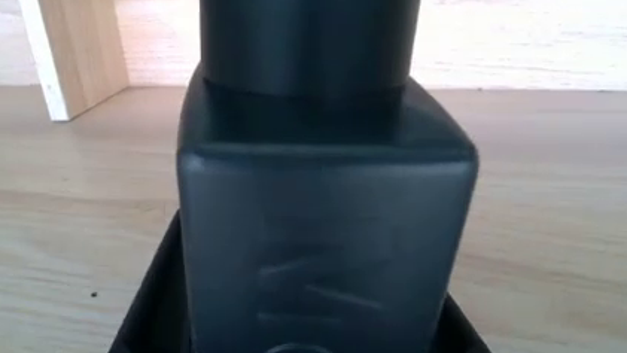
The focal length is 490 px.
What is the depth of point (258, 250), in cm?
6.0
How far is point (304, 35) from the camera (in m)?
0.06
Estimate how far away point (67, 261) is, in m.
0.22
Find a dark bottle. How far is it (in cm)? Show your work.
Pixel: (326, 166)
Edge pixels: (180, 199), (469, 199)
Apparent size = 469 - 180 = 289 px
Actual size ≈ 3.4 cm
Distance = focal length * actual size / apparent size = 490 * 3.4 / 289 = 5.8 cm
